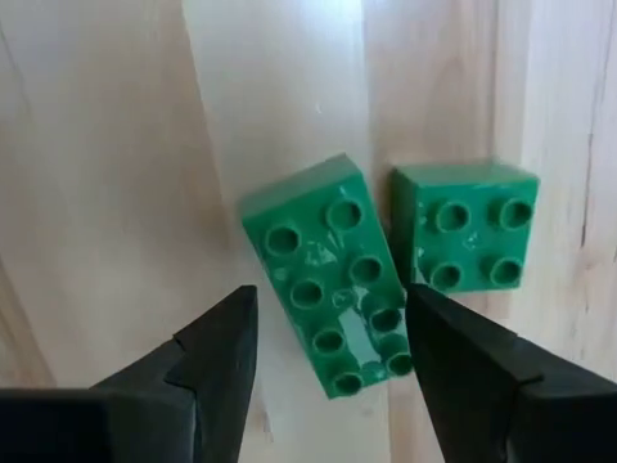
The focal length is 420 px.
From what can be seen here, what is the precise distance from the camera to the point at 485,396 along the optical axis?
6.7 centimetres

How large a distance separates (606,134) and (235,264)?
0.379 feet

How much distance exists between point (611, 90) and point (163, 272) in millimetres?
139

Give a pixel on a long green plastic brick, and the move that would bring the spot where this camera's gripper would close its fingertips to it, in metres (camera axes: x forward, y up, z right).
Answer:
[330,309], offset (0.003, -0.002, 0.000)

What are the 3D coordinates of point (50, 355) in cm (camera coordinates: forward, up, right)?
(13.4, -4.1, -8.6)

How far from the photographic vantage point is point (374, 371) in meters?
0.120

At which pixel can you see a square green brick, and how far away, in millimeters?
(467,241), 111 millimeters

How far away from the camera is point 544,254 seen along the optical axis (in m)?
0.137

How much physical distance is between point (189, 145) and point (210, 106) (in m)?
0.012

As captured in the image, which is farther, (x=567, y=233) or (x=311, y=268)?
(x=567, y=233)

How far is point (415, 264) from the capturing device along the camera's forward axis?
0.368ft

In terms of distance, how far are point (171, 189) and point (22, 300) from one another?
0.061m

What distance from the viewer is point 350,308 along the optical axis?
4.43 inches

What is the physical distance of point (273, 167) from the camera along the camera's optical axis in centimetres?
11.7

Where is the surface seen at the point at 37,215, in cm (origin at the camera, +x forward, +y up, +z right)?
(11.5, 0.5, -7.8)

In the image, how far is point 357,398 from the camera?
0.501 ft

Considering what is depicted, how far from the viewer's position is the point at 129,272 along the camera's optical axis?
4.92 inches

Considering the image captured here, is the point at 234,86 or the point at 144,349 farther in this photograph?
the point at 144,349
